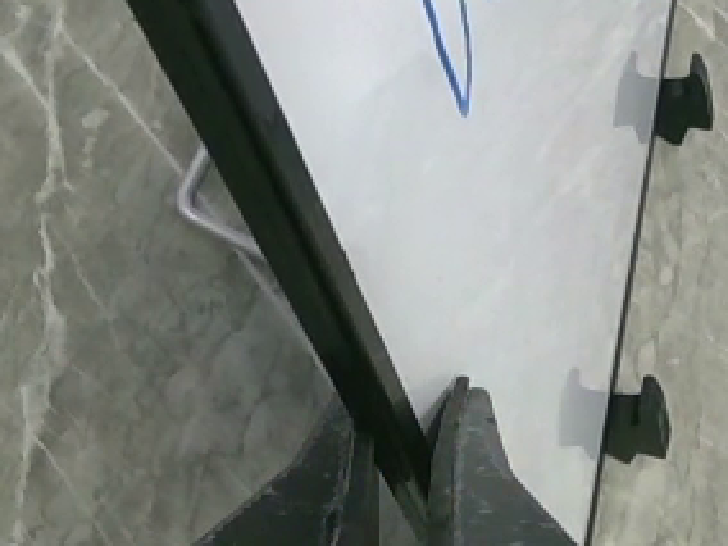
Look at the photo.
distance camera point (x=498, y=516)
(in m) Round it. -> 0.10
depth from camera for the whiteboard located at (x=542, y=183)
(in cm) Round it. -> 21
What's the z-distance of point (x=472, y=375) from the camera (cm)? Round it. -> 16
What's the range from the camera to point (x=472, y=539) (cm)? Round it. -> 9
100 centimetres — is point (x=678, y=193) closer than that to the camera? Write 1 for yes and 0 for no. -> 1
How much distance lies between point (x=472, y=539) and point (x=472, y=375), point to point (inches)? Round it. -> 3
